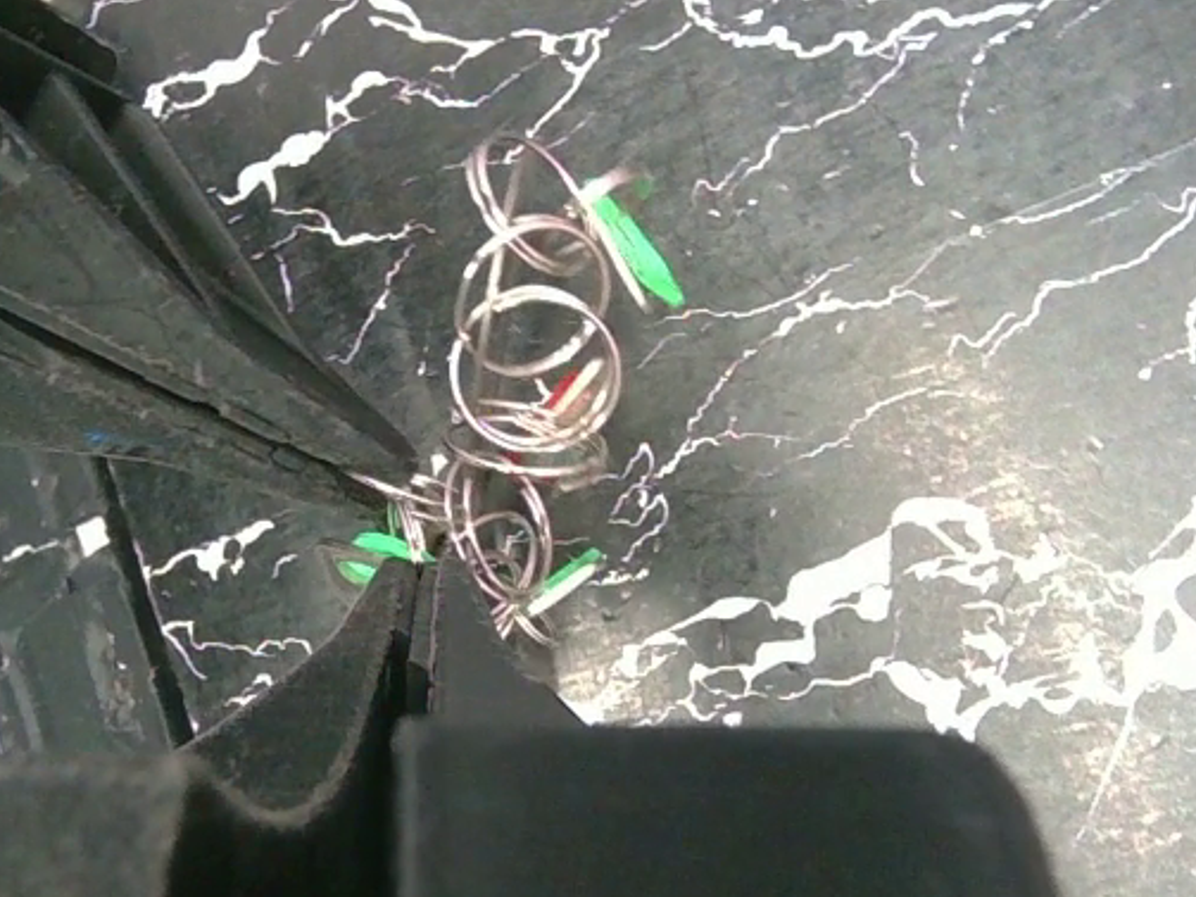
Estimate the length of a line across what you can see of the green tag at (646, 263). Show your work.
True size ~ 3.4 cm
Opposite edges: (600, 201), (678, 306)
Size in pixels = sqrt((678 - 600)**2 + (306 - 201)**2) = 131 px
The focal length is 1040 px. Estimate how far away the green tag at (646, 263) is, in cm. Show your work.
Depth = focal length * true size / size in pixels = 1040 * 3.4 / 131 = 27.0 cm
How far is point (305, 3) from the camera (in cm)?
28.9
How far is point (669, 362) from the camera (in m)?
0.256
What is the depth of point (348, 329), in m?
0.283
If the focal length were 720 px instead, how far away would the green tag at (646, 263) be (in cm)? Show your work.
Depth = focal length * true size / size in pixels = 720 * 3.4 / 131 = 18.7 cm
